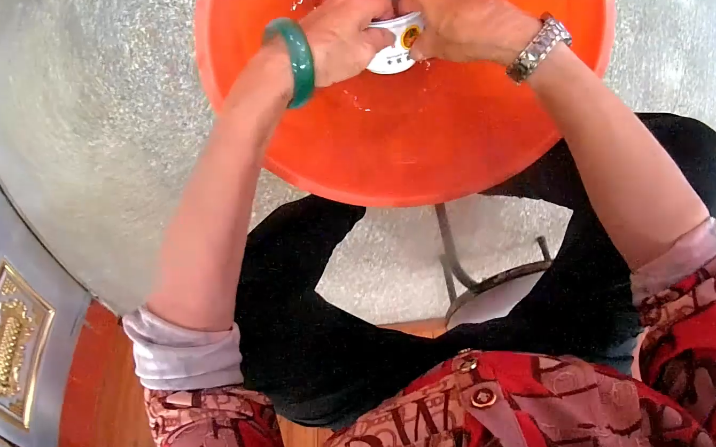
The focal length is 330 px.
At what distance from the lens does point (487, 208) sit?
68.4 cm

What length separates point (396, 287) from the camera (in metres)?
0.94

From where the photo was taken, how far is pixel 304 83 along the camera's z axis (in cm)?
19.0

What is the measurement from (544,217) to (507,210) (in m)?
0.12

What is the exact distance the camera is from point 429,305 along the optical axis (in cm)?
101.2

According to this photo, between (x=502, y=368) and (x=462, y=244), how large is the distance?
637 mm

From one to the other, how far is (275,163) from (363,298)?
0.75 m

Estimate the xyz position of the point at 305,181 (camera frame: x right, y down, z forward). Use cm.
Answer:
(-4.7, -3.7, 29.1)

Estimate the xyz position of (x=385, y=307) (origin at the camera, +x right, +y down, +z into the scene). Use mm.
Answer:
(83, 267, 1021)

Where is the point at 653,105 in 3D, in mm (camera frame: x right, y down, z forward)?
(608, -236, 443)

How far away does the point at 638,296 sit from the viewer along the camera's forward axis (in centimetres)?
16.6

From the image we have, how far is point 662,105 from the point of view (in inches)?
17.27

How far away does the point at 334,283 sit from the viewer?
921 mm

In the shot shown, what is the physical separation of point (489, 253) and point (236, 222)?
73.6 cm

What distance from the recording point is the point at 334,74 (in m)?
0.20

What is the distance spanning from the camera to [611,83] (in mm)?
433
